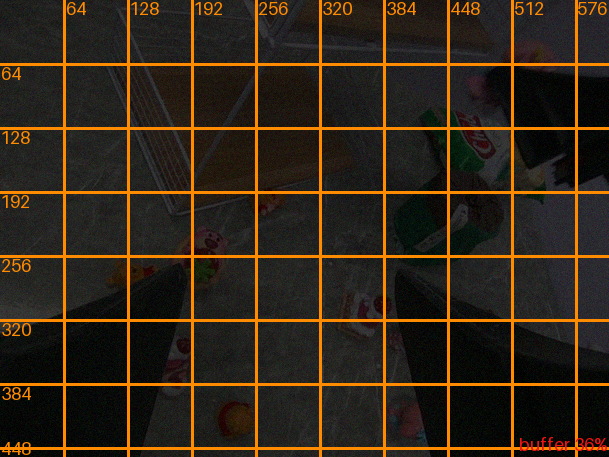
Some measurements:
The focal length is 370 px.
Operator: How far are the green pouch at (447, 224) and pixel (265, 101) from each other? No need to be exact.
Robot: Approximately 12 inches
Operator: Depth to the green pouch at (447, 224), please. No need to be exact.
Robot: Approximately 19 inches
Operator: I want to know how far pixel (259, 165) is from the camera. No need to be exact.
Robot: Approximately 19 inches
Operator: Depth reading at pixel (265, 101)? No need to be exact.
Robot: Approximately 21 inches
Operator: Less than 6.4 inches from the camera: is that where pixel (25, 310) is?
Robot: Nope
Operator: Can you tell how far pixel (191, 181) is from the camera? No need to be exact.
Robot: Approximately 13 inches
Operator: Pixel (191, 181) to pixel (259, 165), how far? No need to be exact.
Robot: Approximately 6 inches
